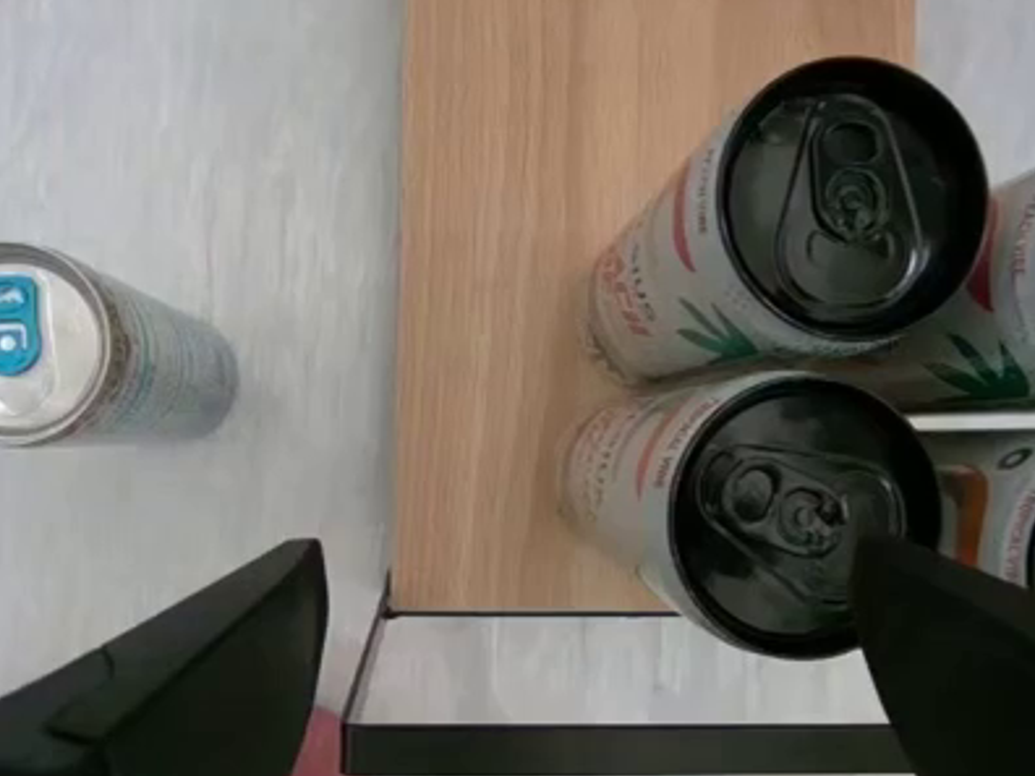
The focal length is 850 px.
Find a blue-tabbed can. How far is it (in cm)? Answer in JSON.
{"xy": [30, 351], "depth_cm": 21.1}
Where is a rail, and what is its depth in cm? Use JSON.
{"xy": [618, 748], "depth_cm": 17.7}
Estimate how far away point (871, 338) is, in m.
0.161
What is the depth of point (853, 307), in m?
0.162
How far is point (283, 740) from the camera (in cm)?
9.0
